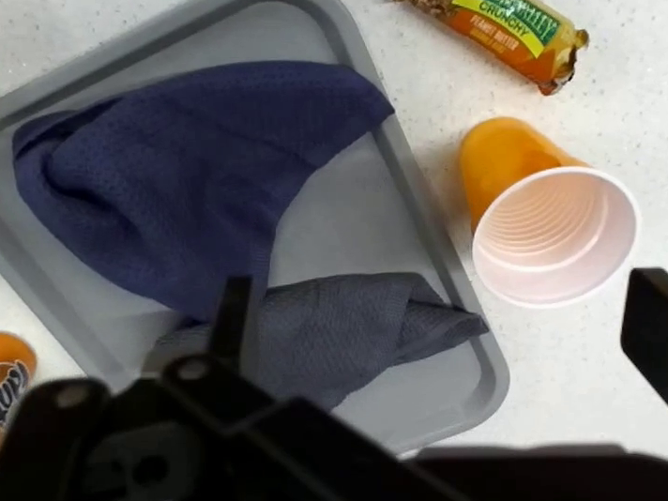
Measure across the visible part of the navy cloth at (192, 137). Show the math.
Physical size ~ 16.0 cm
Opposite edges: (94, 270), (248, 63)
Size in pixels = sqrt((248 - 94)**2 + (270 - 63)**2) = 258 px
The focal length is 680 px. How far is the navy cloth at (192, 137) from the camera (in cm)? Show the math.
Distance from the camera = focal length * physical size / size in pixels = 680 * 16.0 / 258 = 42.2 cm
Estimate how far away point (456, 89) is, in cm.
45.5
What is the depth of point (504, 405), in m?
0.597
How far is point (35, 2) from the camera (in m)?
0.421
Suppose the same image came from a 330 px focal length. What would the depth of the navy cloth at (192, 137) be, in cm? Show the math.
Distance from the camera = focal length * physical size / size in pixels = 330 * 16.0 / 258 = 20.5 cm
